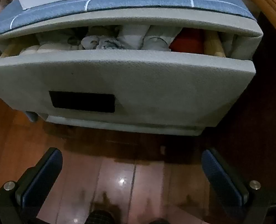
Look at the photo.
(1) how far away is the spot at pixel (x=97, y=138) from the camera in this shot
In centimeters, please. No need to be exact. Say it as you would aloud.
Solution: fifty-four centimetres
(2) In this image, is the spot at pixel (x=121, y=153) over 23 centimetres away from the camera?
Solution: yep
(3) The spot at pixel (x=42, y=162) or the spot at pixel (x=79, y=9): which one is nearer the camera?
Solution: the spot at pixel (x=42, y=162)
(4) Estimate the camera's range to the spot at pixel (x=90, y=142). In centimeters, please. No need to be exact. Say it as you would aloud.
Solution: fifty-four centimetres
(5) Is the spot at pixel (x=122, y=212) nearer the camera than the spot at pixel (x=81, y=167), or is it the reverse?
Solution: the spot at pixel (x=122, y=212)
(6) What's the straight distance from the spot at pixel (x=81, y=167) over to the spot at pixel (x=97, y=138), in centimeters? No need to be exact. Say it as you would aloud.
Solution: eleven centimetres
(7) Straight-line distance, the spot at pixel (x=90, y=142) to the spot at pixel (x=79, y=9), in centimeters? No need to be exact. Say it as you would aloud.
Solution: forty-three centimetres
